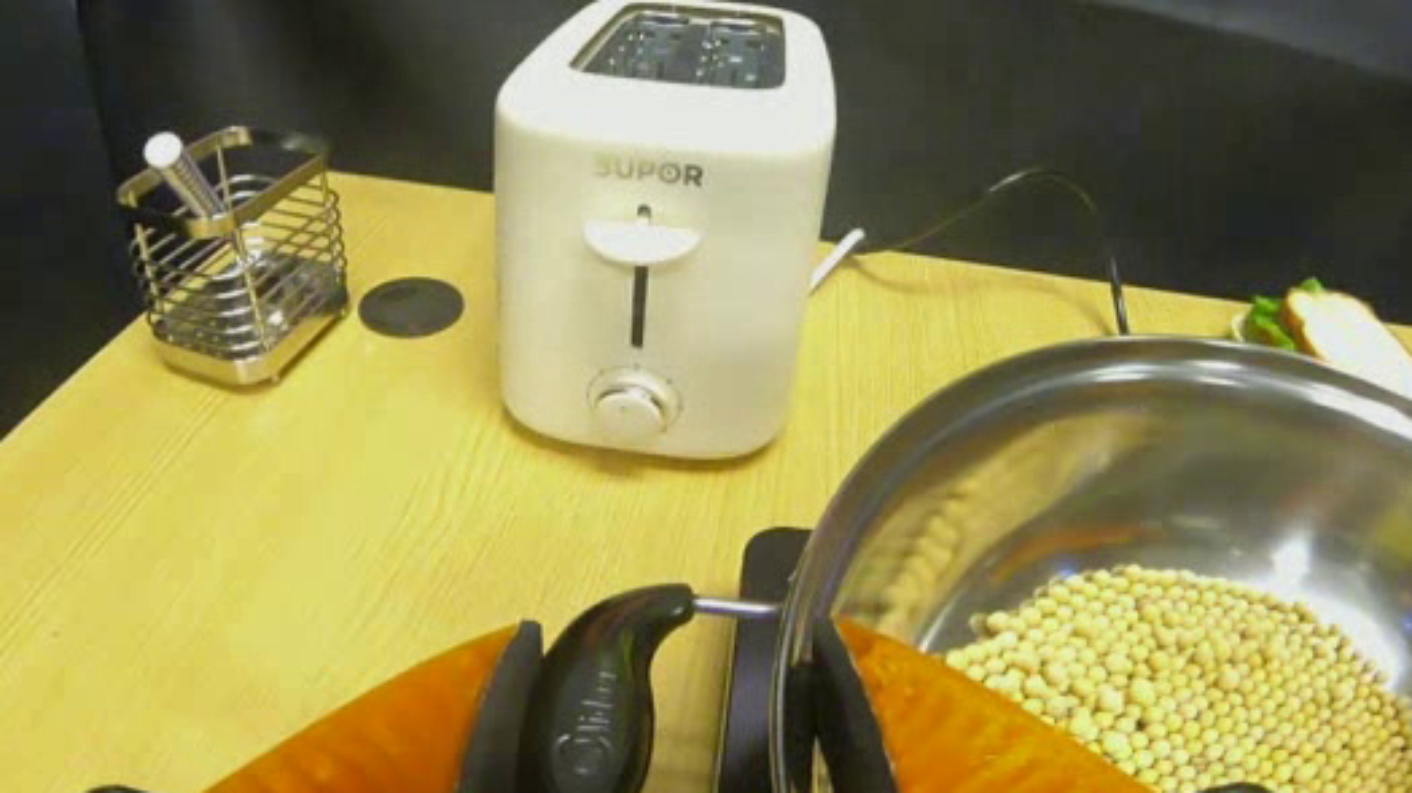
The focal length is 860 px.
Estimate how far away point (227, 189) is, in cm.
35.0
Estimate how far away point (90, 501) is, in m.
0.244
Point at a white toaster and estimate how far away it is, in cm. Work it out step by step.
Position in the image: (665, 219)
Edge pixels: (496, 210), (817, 243)
Apparent size = √((817 − 496)² + (243 − 210)²) = 323 px
Actual size ≈ 10.3 cm
Depth = focal length × actual size / apparent size = 860 × 10.3 / 323 = 27.4 cm
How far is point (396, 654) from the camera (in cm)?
21.9
